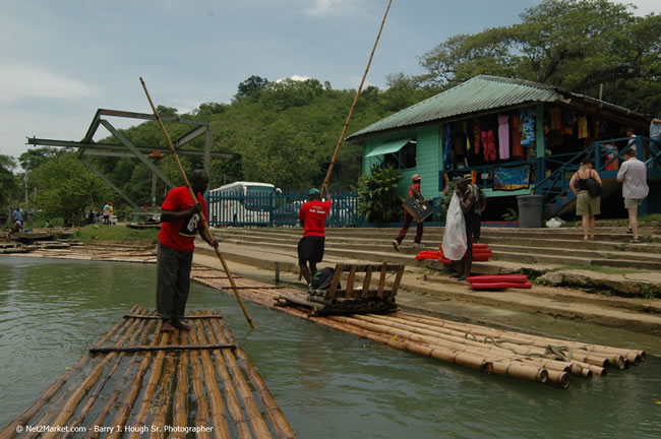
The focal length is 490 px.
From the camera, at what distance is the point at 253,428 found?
9.43 ft

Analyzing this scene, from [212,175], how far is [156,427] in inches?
1801

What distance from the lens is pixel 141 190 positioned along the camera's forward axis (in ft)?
196

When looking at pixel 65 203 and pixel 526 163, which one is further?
pixel 65 203

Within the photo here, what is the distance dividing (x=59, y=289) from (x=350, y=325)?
21.3 ft

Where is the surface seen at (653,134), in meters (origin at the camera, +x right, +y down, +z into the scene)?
(8.27, -2.18, 12.54)

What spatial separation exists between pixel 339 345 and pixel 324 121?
67.2 meters

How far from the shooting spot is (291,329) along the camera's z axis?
6.03 metres

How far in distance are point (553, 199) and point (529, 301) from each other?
7.49 meters

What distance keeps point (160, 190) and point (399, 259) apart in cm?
5212

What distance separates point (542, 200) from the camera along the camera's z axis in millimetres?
12617

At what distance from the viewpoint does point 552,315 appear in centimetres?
645

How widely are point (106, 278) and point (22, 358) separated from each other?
22.3ft

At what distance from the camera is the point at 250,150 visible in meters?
45.7

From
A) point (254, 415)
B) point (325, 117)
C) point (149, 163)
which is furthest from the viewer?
point (325, 117)

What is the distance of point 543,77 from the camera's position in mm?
30750

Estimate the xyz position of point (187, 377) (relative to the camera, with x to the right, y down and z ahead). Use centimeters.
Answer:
(-113, 125, 386)

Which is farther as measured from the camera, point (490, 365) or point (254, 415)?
point (490, 365)

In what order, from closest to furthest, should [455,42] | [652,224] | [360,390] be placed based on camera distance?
[360,390]
[652,224]
[455,42]

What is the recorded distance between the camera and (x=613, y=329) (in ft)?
19.1

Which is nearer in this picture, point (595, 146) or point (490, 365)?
point (490, 365)

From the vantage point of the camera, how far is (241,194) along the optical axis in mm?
22344

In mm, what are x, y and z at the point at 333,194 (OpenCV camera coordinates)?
(100, -977, 19188)
